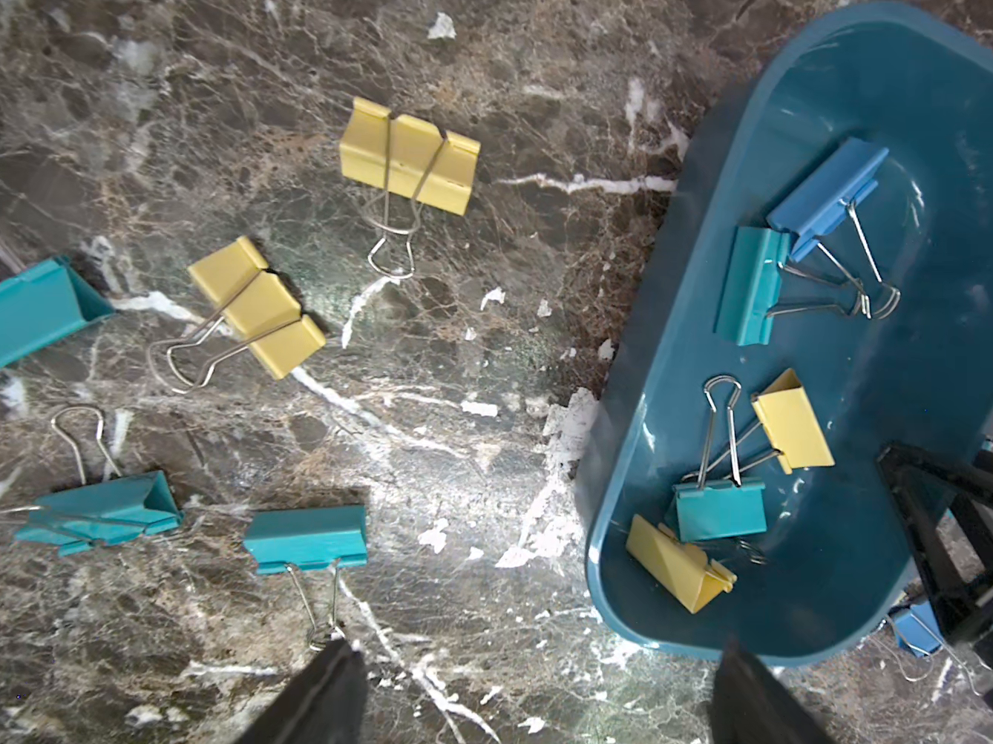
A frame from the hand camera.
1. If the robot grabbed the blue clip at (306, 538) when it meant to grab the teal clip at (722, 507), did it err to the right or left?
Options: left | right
left
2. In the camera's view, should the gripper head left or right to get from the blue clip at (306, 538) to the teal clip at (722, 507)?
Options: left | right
right
